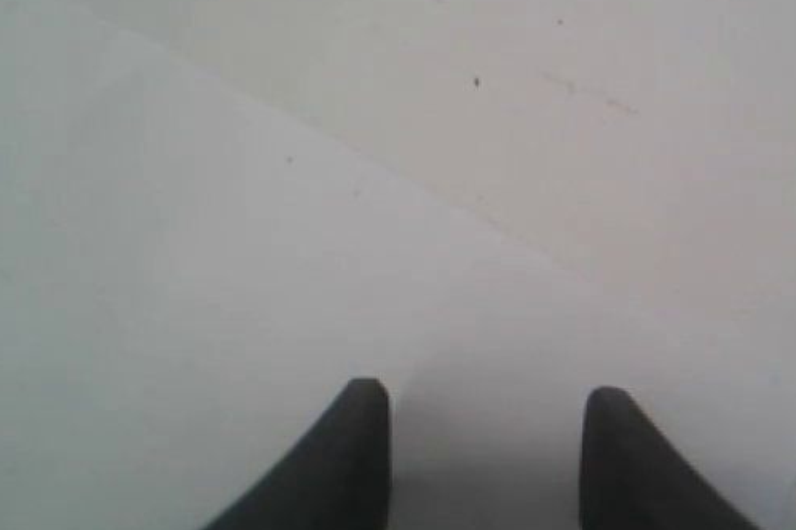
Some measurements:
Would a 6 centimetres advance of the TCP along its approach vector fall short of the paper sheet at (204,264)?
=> no
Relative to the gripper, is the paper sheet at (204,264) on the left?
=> yes
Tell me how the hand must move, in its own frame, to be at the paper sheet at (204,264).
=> left by 5.3 centimetres, then up by 2.3 centimetres, then forward by 3.7 centimetres
